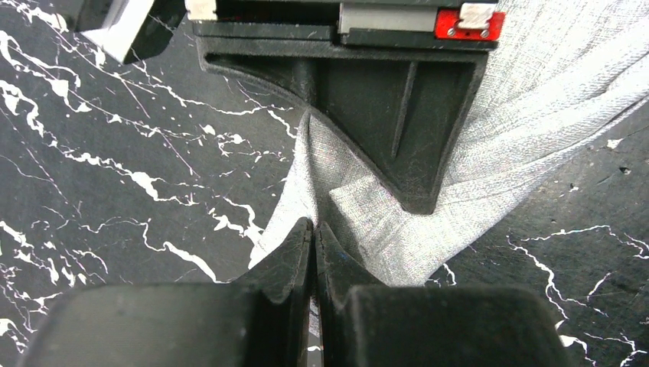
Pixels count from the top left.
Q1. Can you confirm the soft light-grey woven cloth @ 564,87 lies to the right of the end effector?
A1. Yep

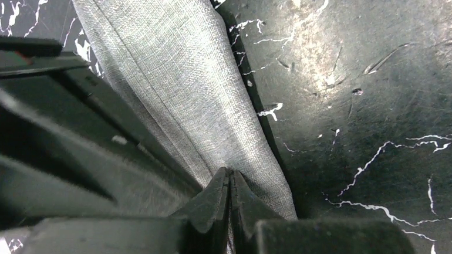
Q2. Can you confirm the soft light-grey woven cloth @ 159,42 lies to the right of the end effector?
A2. Nope

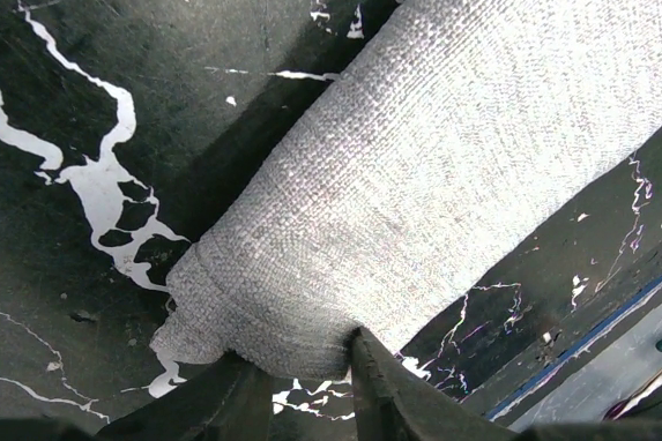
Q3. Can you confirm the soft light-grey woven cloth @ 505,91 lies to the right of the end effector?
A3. Yep

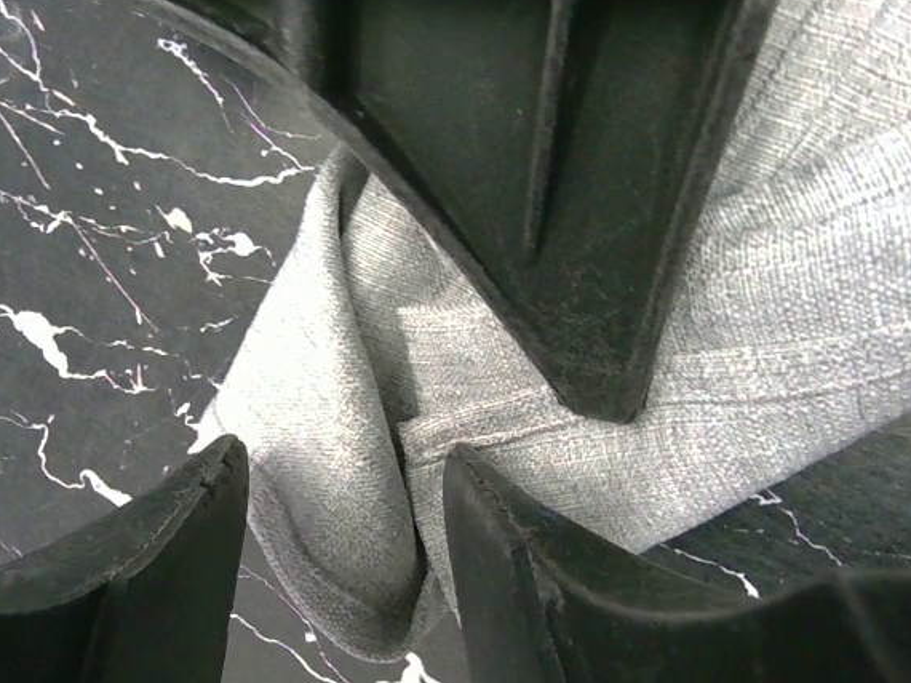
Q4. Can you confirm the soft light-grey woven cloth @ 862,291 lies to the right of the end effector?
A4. Yep

